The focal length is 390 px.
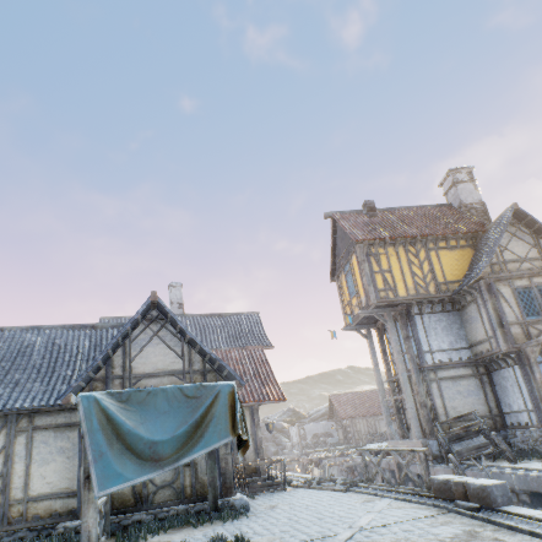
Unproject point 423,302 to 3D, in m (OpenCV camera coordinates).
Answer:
(6.92, 1.52, 18.18)

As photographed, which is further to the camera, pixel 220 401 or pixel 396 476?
pixel 396 476

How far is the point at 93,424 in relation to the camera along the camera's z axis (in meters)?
7.19

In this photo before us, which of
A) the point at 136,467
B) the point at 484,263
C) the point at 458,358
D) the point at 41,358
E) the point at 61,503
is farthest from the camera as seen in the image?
the point at 458,358

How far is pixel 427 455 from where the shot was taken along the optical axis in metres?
16.0

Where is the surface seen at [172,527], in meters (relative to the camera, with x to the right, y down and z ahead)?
(-2.50, 6.51, 9.32)

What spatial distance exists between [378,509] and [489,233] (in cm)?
1428

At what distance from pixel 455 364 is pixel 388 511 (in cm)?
1076

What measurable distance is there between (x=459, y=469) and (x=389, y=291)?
7.64m

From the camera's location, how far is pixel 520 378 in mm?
15721

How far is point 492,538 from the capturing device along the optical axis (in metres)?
5.86

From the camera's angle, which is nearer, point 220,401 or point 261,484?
point 220,401

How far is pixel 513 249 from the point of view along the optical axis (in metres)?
17.5

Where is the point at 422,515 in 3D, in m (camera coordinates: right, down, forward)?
(3.06, 4.99, 7.73)

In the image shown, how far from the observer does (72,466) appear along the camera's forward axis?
10143 mm

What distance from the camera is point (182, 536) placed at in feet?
27.1

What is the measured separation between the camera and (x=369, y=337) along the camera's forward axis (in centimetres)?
2074

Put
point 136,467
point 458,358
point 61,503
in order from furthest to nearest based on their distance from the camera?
1. point 458,358
2. point 61,503
3. point 136,467

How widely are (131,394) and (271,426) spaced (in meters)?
10.6

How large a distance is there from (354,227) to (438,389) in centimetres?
857

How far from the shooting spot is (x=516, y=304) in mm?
16428

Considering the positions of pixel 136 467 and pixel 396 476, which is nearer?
pixel 136 467

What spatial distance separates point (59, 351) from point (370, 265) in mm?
13343
